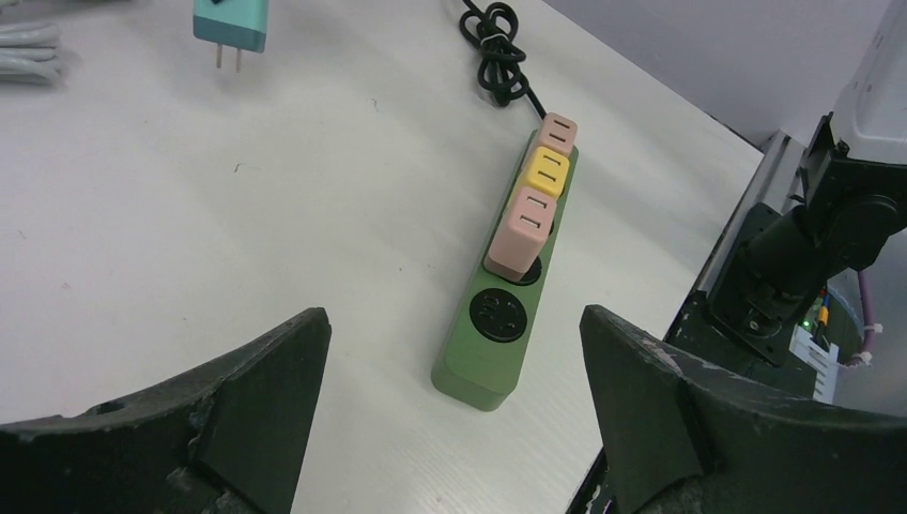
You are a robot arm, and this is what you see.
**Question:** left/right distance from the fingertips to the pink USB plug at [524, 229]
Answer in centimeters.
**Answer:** 3.9 centimeters right

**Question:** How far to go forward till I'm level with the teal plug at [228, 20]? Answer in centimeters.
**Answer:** ~24.5 centimeters

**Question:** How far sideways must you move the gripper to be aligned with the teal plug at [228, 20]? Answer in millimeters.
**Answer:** 156 millimeters left

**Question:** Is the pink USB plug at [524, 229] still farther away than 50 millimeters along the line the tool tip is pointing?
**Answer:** Yes

